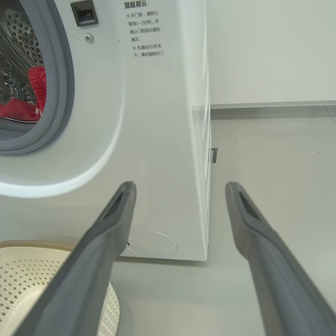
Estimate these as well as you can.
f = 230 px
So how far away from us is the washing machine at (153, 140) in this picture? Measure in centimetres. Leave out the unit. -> 28.7
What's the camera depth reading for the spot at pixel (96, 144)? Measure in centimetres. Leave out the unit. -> 32.0
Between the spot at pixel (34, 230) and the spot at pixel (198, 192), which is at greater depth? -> spot at pixel (34, 230)
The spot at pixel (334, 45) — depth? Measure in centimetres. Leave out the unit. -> 69.4
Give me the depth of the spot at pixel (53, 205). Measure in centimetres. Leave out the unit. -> 39.5
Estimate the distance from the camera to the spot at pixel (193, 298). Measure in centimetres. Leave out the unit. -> 42.5
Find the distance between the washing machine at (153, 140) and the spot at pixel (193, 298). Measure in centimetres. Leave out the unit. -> 32.8
